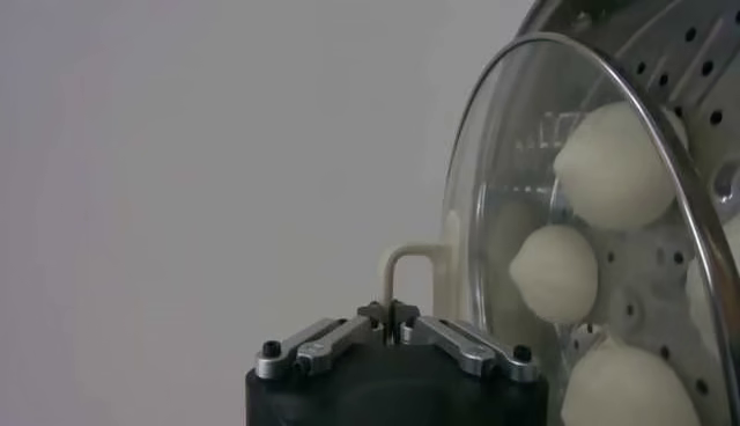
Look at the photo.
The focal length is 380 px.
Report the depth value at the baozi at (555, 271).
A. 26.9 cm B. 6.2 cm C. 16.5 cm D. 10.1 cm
A
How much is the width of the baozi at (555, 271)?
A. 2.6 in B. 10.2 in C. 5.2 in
A
